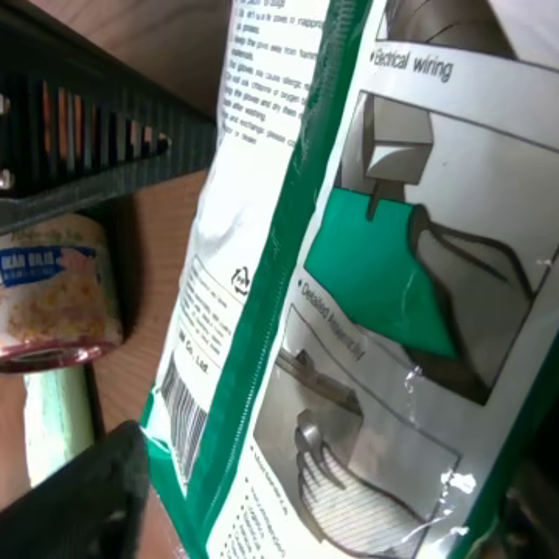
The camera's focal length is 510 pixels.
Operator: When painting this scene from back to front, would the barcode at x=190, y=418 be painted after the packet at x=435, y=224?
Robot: no
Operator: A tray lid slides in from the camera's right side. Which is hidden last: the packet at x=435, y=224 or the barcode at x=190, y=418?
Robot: the barcode
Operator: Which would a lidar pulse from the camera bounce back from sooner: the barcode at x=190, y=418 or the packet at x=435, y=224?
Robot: the packet
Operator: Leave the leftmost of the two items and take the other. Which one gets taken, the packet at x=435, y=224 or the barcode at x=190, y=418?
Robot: the packet
